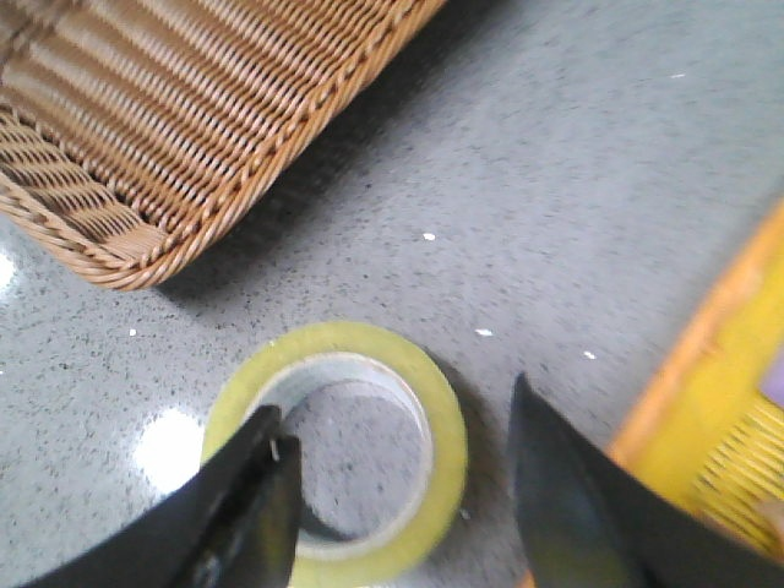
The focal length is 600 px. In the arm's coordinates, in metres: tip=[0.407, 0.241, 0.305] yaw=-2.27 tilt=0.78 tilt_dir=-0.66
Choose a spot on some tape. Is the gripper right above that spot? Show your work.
Tape: at (337, 447)
Going straight down, the gripper lands at: (417, 499)
Error right in the image ≈ -0.039 m
Error up in the image ≈ 0.027 m
Image right, in the arm's axes = (cos(yaw), sin(yaw)) = (cos(-2.27), sin(-2.27)) = (-0.644, -0.765)
Image up, in the arm's axes = (-sin(yaw), cos(yaw)) = (0.765, -0.644)
Move = error right · image right + error up · image up = -0.039 · (-0.644, -0.765) + 0.027 · (0.765, -0.644) = (0.046, 0.012) m
Target = tip + move = (0.407, 0.241) + (0.046, 0.012) = (0.453, 0.253) m
Length of the move = √(0.046² + 0.012²) = 0.048 m
Lined up (within 0.02 m)? 0.048 ≥ 0.02, so no
